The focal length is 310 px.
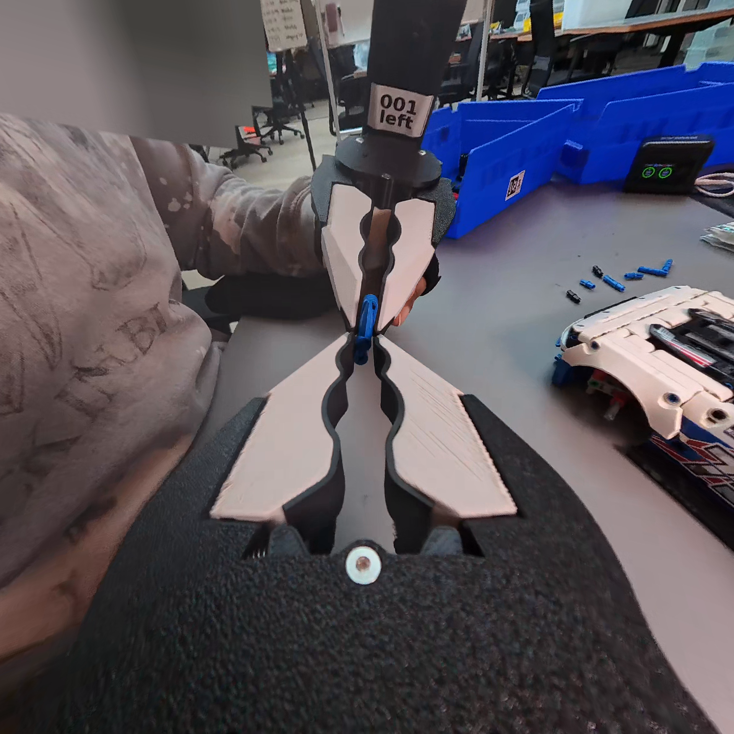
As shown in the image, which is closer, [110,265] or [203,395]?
[110,265]

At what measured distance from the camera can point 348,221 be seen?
17.5cm

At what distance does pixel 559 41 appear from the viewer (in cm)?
275.0

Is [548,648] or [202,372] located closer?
[548,648]

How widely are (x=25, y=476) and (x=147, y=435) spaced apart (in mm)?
56

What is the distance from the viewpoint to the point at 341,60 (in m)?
2.372

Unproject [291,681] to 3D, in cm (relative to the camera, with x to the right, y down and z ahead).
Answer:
(-1.0, 4.1, 4.0)

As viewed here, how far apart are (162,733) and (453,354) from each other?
257mm

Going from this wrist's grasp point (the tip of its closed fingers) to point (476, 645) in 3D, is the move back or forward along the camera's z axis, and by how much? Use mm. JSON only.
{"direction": "back", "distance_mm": 110}

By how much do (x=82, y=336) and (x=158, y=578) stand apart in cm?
19.7

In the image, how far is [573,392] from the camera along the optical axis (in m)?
0.226

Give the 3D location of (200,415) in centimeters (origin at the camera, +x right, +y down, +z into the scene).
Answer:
(-13.0, 3.8, 24.0)

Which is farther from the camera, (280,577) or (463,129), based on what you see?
(463,129)

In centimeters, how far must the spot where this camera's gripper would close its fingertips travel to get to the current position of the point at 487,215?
38.2

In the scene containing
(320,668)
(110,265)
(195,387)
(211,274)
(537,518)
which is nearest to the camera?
(320,668)

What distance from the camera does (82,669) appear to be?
44mm

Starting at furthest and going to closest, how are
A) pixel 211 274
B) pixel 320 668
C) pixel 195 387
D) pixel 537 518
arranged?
pixel 211 274
pixel 195 387
pixel 537 518
pixel 320 668

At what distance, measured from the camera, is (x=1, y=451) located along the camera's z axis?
150mm

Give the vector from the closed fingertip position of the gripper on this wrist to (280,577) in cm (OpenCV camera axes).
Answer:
(-1.4, 4.9, -10.3)

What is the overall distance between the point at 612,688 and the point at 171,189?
0.435m

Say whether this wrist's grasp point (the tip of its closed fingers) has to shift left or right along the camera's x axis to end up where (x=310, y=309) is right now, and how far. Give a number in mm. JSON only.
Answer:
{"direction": "left", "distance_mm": 60}

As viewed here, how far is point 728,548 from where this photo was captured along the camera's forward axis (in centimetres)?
15.2

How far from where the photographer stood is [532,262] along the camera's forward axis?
352 mm

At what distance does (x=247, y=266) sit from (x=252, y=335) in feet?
0.332

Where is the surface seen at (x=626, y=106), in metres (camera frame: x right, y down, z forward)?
(0.342, -0.344, 0.406)

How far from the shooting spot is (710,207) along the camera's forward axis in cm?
38.6

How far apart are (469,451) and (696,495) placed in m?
0.182
